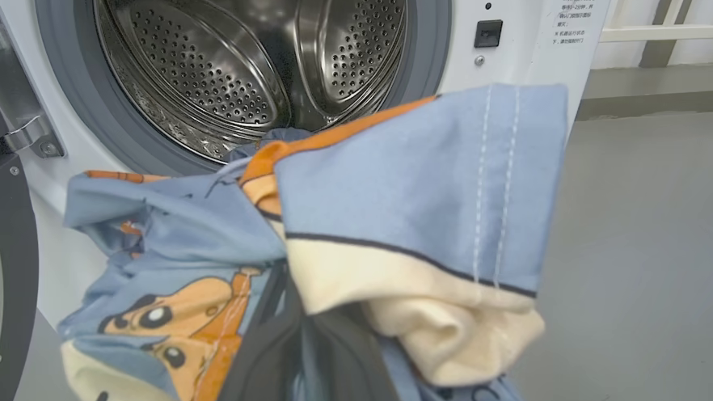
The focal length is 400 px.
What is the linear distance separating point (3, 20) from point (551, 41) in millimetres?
411

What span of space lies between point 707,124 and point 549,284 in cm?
94.5

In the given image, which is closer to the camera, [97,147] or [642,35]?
[97,147]

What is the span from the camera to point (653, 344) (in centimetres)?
60.5

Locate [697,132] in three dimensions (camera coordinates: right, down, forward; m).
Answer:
(0.967, -0.195, 1.177)

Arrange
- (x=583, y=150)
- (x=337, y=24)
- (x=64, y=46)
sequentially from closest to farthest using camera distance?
(x=64, y=46) → (x=337, y=24) → (x=583, y=150)

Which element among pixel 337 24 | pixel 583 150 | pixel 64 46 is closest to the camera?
pixel 64 46

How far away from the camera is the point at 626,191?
0.934 meters

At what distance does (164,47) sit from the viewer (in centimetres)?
57.9

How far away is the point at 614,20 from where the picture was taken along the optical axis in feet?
3.949

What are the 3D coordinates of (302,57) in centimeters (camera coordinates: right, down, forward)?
(-8.5, -22.3, 60.7)

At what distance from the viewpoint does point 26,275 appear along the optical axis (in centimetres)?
28.2

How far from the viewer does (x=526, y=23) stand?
318mm

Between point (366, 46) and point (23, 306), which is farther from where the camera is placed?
point (366, 46)

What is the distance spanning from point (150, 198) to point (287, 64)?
1.888 feet

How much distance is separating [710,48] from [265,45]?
1.544 m

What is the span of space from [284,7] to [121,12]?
239mm

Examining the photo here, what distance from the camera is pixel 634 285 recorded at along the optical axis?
2.294 feet

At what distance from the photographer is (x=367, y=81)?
0.614 meters

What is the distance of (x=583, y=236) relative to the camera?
0.803m

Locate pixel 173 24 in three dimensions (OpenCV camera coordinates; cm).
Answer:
(-27.7, -26.7, 56.3)

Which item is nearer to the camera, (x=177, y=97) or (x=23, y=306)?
(x=23, y=306)

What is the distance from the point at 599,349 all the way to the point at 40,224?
71.9cm
